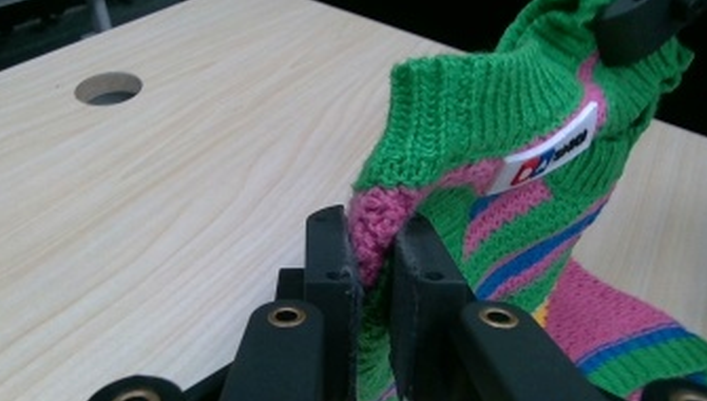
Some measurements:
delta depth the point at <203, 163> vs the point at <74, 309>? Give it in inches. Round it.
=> 3
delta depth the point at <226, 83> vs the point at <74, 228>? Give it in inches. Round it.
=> 5
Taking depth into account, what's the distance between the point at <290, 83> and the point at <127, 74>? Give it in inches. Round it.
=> 5
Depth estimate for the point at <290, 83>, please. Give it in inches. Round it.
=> 15
